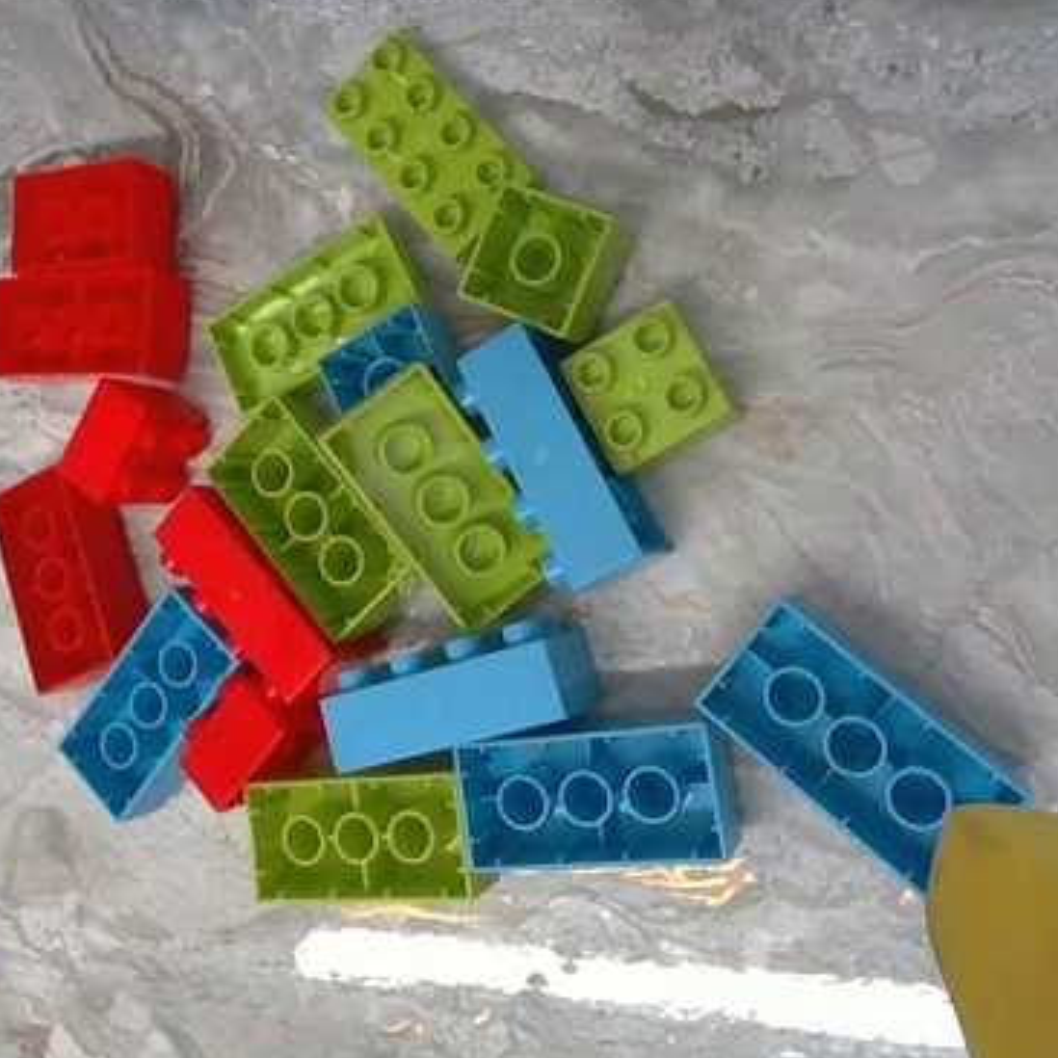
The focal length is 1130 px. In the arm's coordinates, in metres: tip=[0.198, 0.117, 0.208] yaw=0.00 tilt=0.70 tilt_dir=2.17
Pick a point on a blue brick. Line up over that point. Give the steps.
Blue brick: at (859, 747)
Spot straight below the gripper: (790, 683)
Error right in the picture ≈ 0.013 m
Error up in the picture ≈ -0.014 m
Picture right, in the arm's axes = (cos(yaw), sin(yaw)) = (cos(0.00), sin(0.00)) = (1.000, 0.000)
Picture up, in the arm's axes = (-sin(yaw), cos(yaw)) = (0.000, 1.000)
Move = error right · picture right + error up · picture up = 0.013 · (1.000, 0.000) + (-0.014) · (0.000, 1.000) = (0.013, -0.014) m
Target = tip + move = (0.198, 0.117) + (0.013, -0.014) = (0.211, 0.103) m
Length of the move = √(0.013² + (-0.014)²) = 0.019 m
Lined up already (within 0.02 m)? 0.019 < 0.02, so yes
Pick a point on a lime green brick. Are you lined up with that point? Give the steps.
Lime green brick: at (406, 443)
Spot straight below the gripper: (790, 683)
Error right in the picture ≈ -0.088 m
Error up in the picture ≈ 0.059 m
Picture right, in the arm's axes = (cos(yaw), sin(yaw)) = (cos(0.00), sin(0.00)) = (1.000, 0.000)
Picture up, in the arm's axes = (-sin(yaw), cos(yaw)) = (0.000, 1.000)
Move = error right · picture right + error up · picture up = -0.088 · (1.000, 0.000) + 0.059 · (0.000, 1.000) = (-0.088, 0.059) m
Target = tip + move = (0.198, 0.117) + (-0.088, 0.059) = (0.110, 0.176) m
Length of the move = √((-0.088)² + 0.059²) = 0.106 m
Lined up (within 0.02 m)? 0.106 ≥ 0.02, so no
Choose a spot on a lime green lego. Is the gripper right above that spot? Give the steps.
Lime green lego: at (417, 131)
Spot straight below the gripper: (790, 683)
Error right in the picture ≈ -0.092 m
Error up in the picture ≈ 0.148 m
Picture right, in the arm's axes = (cos(yaw), sin(yaw)) = (cos(0.00), sin(0.00)) = (1.000, 0.000)
Picture up, in the arm's axes = (-sin(yaw), cos(yaw)) = (0.000, 1.000)
Move = error right · picture right + error up · picture up = -0.092 · (1.000, 0.000) + 0.148 · (0.000, 1.000) = (-0.092, 0.148) m
Target = tip + move = (0.198, 0.117) + (-0.092, 0.148) = (0.106, 0.265) m
Length of the move = √((-0.092)² + 0.148²) = 0.174 m
Lined up (within 0.02 m)? 0.174 ≥ 0.02, so no
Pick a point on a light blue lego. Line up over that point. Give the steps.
Light blue lego: at (166, 674)
Spot straight below the gripper: (790, 683)
Error right in the picture ≈ -0.170 m
Error up in the picture ≈ 0.000 m
Picture right, in the arm's axes = (cos(yaw), sin(yaw)) = (cos(0.00), sin(0.00)) = (1.000, 0.000)
Picture up, in the arm's axes = (-sin(yaw), cos(yaw)) = (0.000, 1.000)
Move = error right · picture right + error up · picture up = -0.170 · (1.000, 0.000) + 0.000 · (0.000, 1.000) = (-0.170, 0.000) m
Target = tip + move = (0.198, 0.117) + (-0.170, 0.000) = (0.028, 0.117) m
Length of the move = √((-0.170)² + 0.000²) = 0.170 m
Lined up already (within 0.02 m)? 0.170 ≥ 0.02, so no
